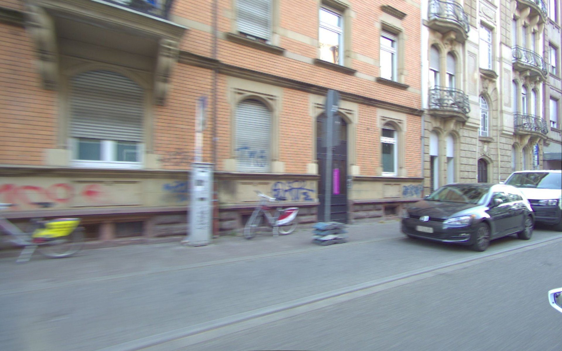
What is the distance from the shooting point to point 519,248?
6.34 metres

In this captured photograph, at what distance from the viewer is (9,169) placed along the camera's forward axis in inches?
198

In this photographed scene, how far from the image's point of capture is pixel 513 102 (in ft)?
55.6

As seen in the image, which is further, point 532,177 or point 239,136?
point 532,177

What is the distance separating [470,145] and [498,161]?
3.07m

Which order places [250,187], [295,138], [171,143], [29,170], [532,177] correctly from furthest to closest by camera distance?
[532,177] > [295,138] > [250,187] > [171,143] > [29,170]

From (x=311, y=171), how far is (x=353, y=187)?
187 centimetres

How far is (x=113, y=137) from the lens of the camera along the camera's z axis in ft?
20.1

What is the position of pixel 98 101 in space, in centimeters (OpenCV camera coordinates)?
(-381, -150, 594)

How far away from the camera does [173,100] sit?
6542mm

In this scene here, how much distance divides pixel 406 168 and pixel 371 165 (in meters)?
2.04

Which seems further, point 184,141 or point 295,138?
point 295,138

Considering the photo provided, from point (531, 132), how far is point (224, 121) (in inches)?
725

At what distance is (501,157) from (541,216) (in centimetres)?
798

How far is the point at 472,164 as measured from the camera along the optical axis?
14.0 m

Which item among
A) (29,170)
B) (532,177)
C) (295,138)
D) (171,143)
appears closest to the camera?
(29,170)

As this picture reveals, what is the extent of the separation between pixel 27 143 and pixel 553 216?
13.6 m

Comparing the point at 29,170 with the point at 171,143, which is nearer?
the point at 29,170

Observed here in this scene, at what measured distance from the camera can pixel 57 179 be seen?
17.9ft

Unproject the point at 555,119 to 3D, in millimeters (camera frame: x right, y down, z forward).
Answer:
(19226, -3957, 20326)

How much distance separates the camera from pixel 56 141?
17.8 feet

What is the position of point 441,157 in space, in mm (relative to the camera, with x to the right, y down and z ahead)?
(6947, -862, 12634)

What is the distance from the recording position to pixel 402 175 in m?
11.2
